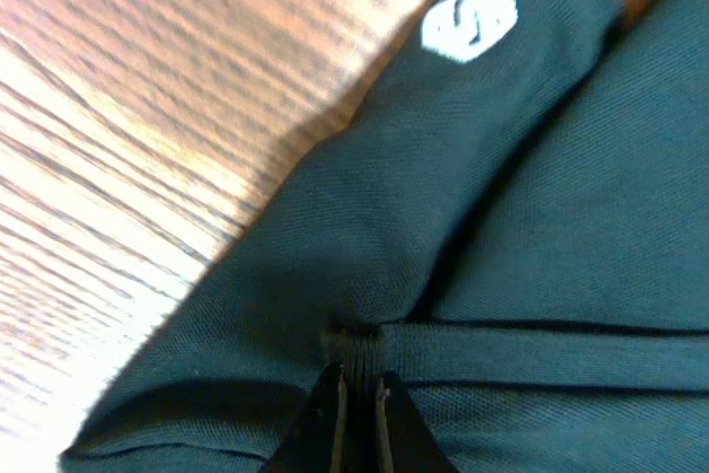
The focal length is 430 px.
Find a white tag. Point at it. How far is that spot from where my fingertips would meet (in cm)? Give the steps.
Where the fingertips would meet: pixel (363, 388), depth ≈ 9.5 cm
White tag: pixel (466, 25), depth ≈ 9.3 cm
Ahead = object depth - fingertip depth = 9.3 - 9.5 = -0.2 cm
Right of the fingertips ≈ 2.3 cm
Down from the fingertips ≈ -8.0 cm
Total distance = sqrt(ahead^2 + right^2 + down^2) = sqrt((-0.2)^2 + 2.3^2 + (-8.0)^2) = 8.3 cm
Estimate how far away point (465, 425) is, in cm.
10.7
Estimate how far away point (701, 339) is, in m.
0.115
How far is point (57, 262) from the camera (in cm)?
10.8
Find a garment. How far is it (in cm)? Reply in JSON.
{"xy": [531, 222], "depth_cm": 10.4}
